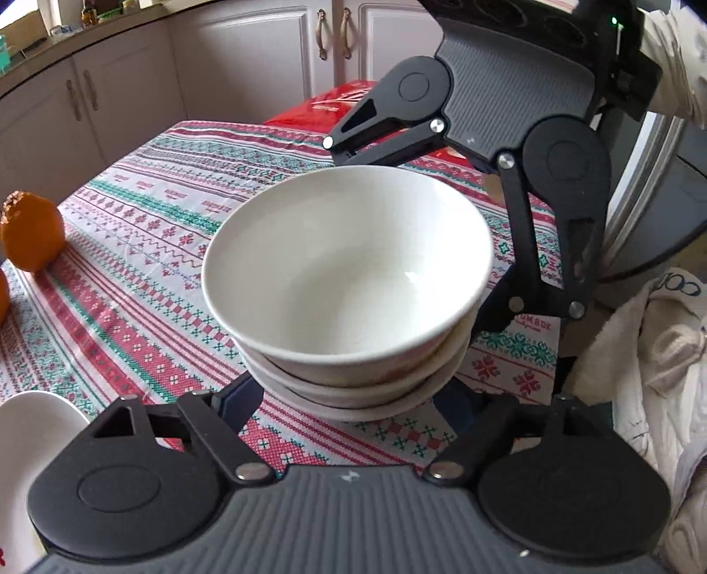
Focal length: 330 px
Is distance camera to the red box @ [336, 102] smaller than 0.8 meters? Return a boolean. true
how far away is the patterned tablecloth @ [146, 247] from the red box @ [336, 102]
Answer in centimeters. Estimated: 41.6 centimeters.
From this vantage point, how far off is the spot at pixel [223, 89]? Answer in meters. That's 0.863 meters.
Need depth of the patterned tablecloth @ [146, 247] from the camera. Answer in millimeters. Maybe 259 millimeters.
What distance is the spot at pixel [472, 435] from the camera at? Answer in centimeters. Approximately 7.2 centimeters.
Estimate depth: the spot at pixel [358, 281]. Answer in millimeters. 160 millimeters or so.
